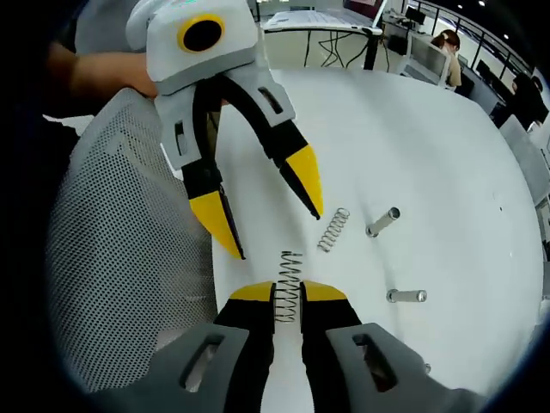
depth at pixel (372,269):
17.5 cm.
depth reading for pixel (392,247):
18.4 cm.
pixel (183,62) distance from viewpoint:
6.9 cm.
distance camera to pixel (321,106):
29.7 cm.
line length pixel (372,269) to pixel (321,106):
28.2 cm.
distance camera to pixel (227,128):
28.1 cm.
pixel (126,190) depth (from camera):
12.7 cm.
camera range to pixel (322,174):
23.1 cm.
